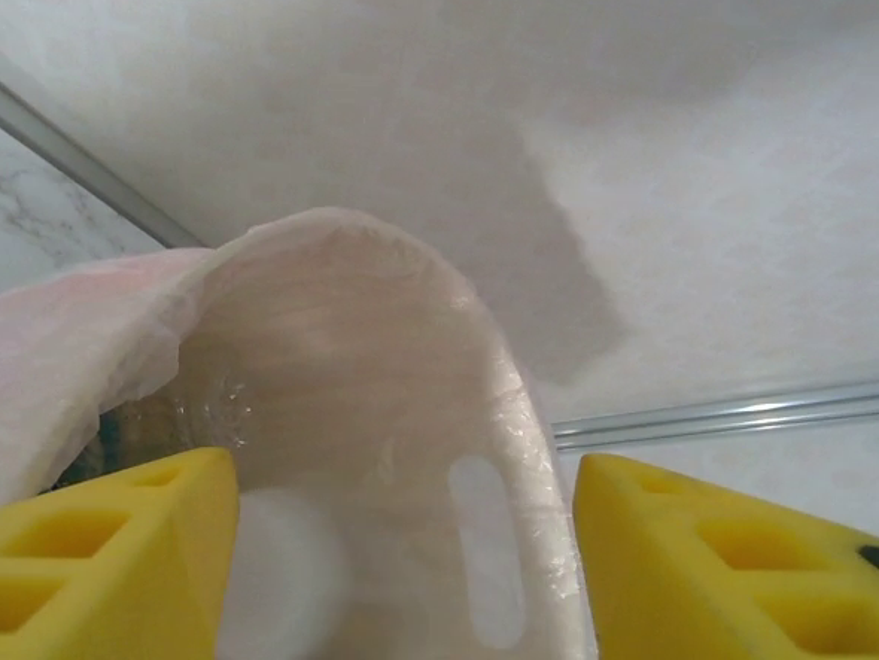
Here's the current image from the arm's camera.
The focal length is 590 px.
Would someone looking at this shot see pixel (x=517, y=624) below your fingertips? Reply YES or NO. YES
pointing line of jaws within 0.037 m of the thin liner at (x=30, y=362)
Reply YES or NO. NO
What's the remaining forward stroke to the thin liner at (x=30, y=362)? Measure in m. 0.011
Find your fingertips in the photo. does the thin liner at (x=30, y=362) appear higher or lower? higher
